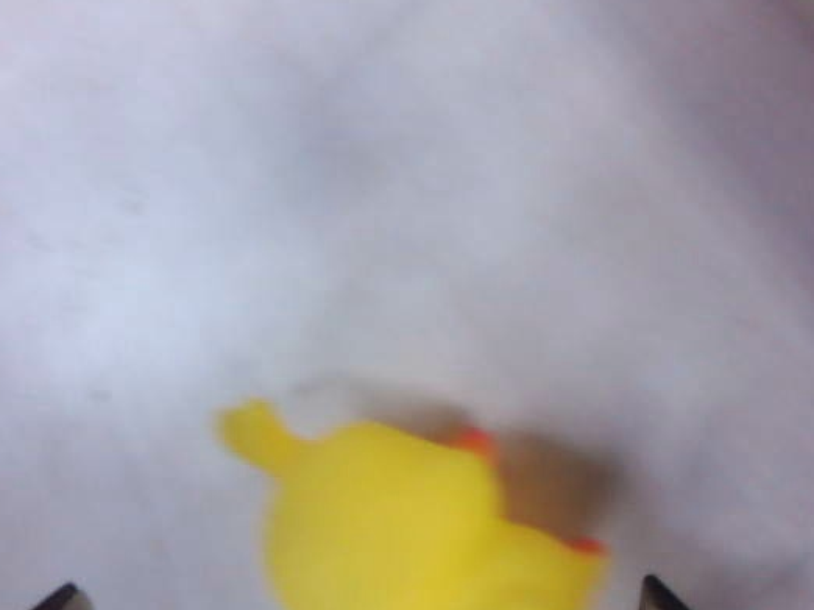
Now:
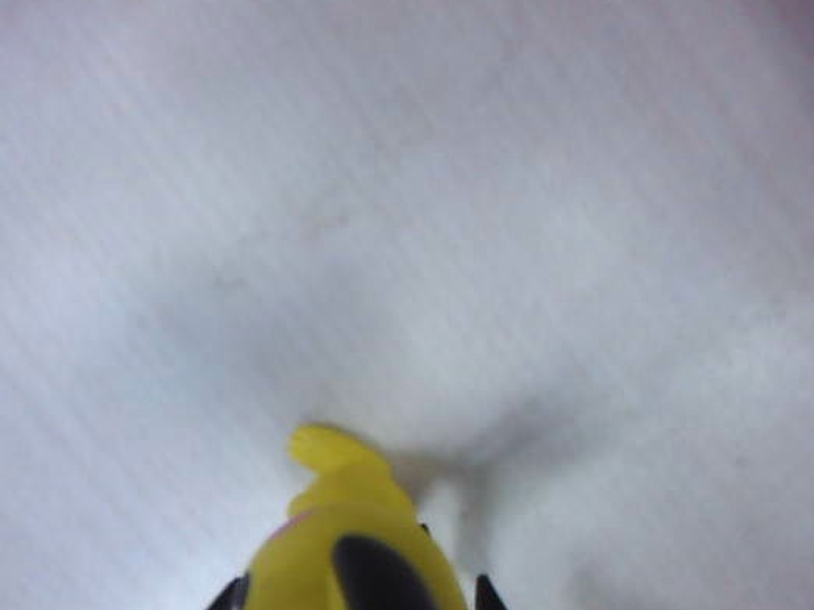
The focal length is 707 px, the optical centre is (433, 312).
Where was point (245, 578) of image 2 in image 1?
on the gripper
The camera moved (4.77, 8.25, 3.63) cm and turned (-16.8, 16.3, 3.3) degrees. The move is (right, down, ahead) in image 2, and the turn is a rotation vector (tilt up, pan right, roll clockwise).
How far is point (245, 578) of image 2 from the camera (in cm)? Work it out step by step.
Match in image 1: it moves with the camera, so can't triangulate
Estimated depth ≈ 8.6 cm
